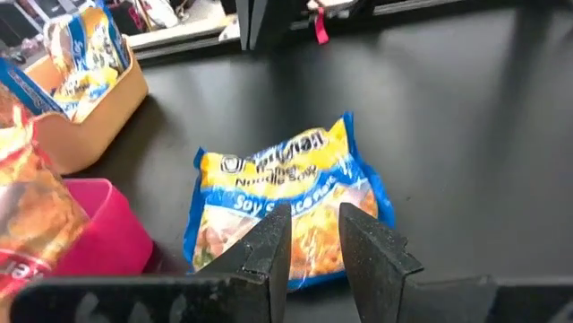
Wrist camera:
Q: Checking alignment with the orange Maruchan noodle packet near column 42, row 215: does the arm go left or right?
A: left
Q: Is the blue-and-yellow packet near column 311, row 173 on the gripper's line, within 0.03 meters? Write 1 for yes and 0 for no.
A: 1
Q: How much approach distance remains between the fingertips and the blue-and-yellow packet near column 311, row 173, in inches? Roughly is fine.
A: approx. 4 inches
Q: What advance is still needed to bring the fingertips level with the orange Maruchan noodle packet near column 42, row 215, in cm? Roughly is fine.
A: approx. 4 centimeters
